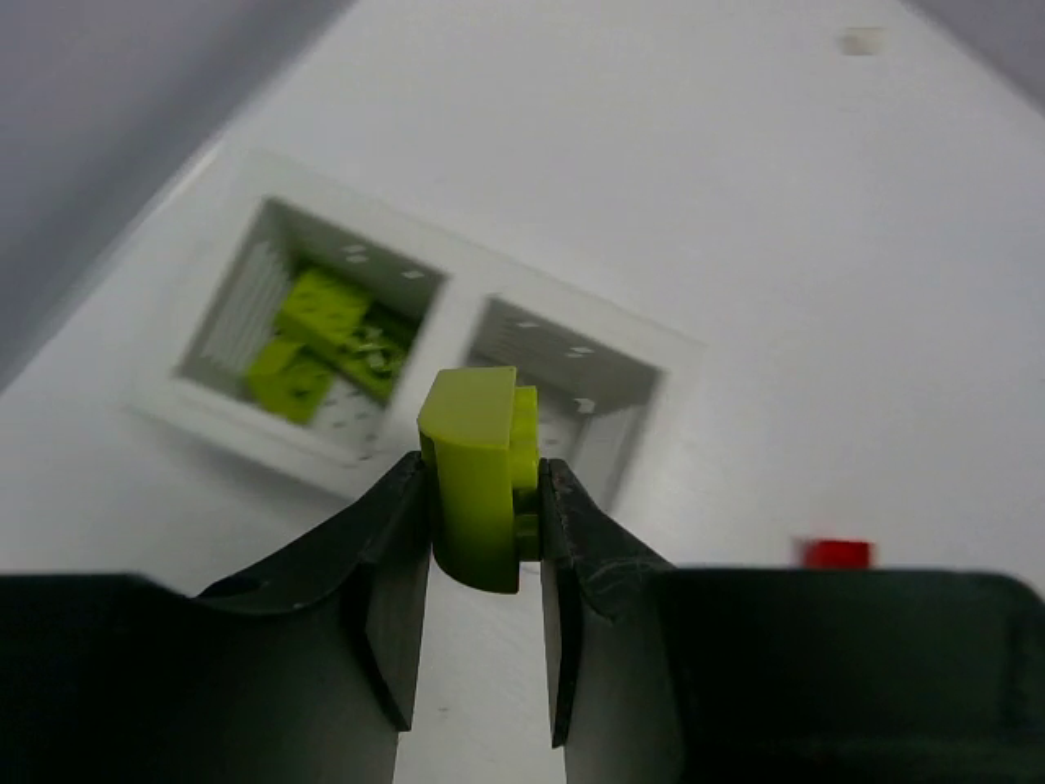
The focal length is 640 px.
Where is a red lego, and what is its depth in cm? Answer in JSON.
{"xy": [840, 552], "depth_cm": 37.0}
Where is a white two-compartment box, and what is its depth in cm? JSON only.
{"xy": [462, 271], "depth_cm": 24.6}
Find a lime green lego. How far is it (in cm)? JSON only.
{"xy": [469, 436], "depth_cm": 12.3}
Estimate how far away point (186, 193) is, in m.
0.363
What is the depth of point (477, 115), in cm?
39.4
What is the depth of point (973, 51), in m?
0.445
